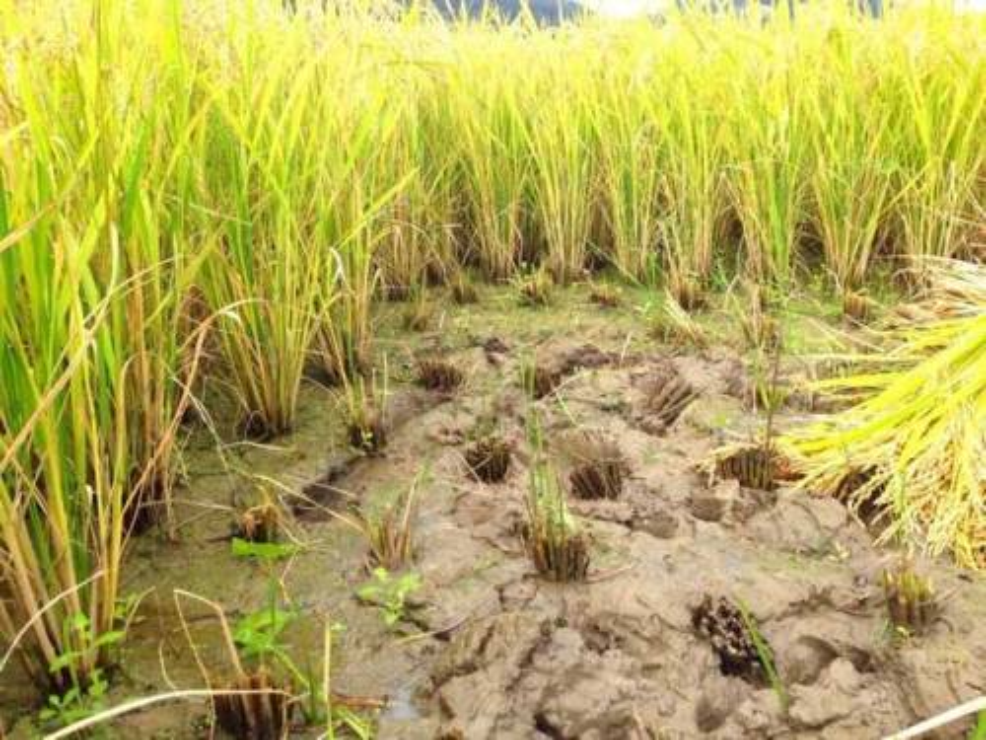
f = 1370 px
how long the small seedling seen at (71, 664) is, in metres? Best guess, 0.17 metres.
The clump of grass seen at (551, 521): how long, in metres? I'd say 0.21 metres.
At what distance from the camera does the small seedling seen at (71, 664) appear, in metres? About 1.57 metres from the camera.
